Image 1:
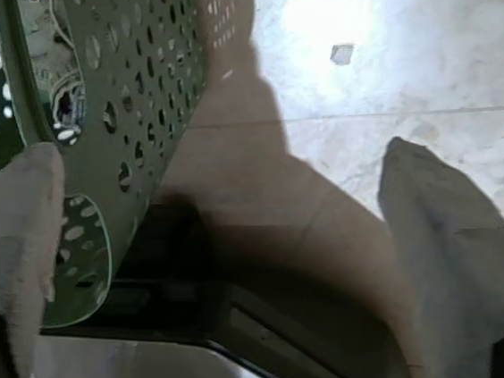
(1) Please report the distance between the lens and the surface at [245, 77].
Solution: Close to 0.599 meters.
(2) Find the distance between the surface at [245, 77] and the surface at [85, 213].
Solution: Roughly 0.309 meters in a straight line.
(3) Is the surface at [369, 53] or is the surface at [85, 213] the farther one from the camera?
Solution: The surface at [369, 53] is more distant.
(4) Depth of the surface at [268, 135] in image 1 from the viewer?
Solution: I'd say 0.627 meters.
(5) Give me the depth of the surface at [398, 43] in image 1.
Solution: 0.552 meters.
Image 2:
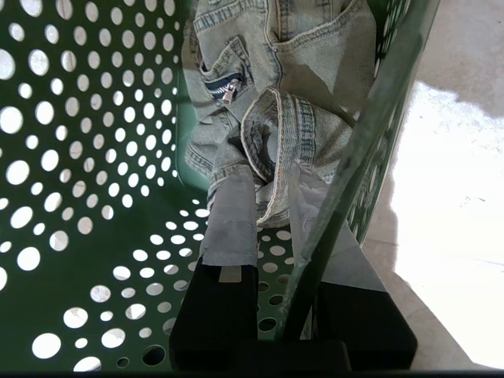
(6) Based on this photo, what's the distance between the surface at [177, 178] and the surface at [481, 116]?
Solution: Approximately 0.345 meters.
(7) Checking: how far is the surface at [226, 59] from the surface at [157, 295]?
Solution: Best guess: 0.234 meters.
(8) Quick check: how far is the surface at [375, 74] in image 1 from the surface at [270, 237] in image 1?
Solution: The distance is about 0.228 meters.
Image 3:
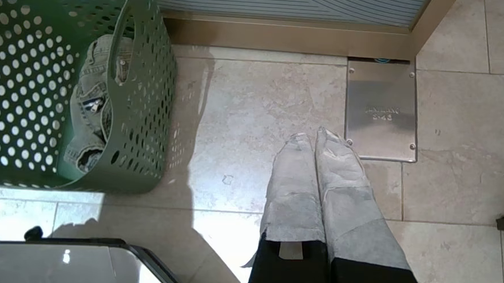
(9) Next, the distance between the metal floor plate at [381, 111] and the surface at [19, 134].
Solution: Best guess: 0.708 meters.
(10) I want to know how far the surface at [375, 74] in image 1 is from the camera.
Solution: Its depth is about 0.570 meters.
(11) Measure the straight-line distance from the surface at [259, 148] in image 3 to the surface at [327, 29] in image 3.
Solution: I get 0.279 meters.
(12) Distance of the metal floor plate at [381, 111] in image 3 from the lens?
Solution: That's 0.785 meters.
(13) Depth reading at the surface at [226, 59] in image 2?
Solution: Around 0.330 meters.
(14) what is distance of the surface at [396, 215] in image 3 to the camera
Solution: About 0.731 meters.
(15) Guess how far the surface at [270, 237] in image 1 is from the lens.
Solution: Around 0.692 meters.
